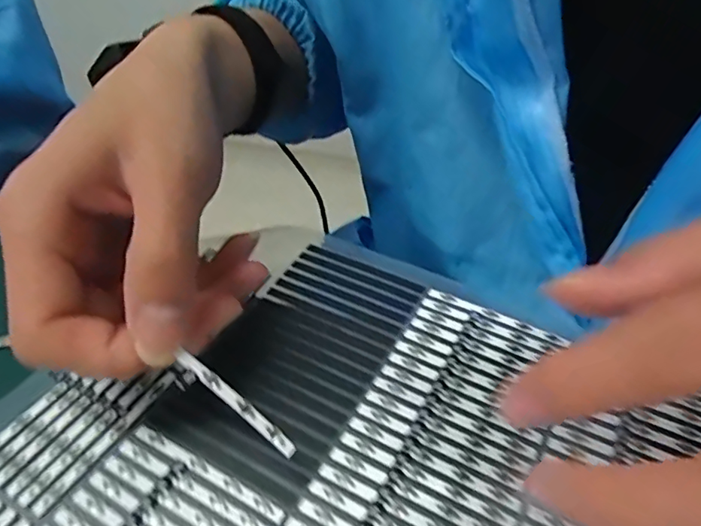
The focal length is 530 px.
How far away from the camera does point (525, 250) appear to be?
0.251 m

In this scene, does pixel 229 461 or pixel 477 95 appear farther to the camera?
pixel 477 95

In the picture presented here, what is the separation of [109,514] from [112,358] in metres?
0.048

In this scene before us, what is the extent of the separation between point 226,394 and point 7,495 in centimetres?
7.8

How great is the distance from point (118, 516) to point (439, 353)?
124 mm

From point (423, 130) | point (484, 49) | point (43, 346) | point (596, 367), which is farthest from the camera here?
point (423, 130)

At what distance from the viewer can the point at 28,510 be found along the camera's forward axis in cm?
16.4

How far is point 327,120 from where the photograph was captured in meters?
0.385

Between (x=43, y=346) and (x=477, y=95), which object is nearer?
(x=43, y=346)

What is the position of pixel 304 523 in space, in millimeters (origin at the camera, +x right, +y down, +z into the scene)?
(-14, 80, 163)

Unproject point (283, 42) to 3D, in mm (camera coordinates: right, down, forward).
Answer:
(-42, -139, 335)

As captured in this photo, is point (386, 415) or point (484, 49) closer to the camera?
point (386, 415)

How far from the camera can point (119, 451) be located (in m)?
0.178

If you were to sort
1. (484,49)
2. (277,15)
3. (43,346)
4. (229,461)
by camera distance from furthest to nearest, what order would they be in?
(277,15) > (484,49) > (229,461) > (43,346)

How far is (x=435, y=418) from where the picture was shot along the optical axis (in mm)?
189

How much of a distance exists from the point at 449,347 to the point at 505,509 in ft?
0.209

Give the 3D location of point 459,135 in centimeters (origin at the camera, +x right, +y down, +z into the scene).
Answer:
(4.9, -5.7, 23.8)

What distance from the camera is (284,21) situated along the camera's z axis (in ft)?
1.089

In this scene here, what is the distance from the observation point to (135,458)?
0.177 meters

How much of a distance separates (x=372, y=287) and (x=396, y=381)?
0.054 m

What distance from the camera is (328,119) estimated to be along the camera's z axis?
38.4 centimetres

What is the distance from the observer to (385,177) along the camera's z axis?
0.310 meters
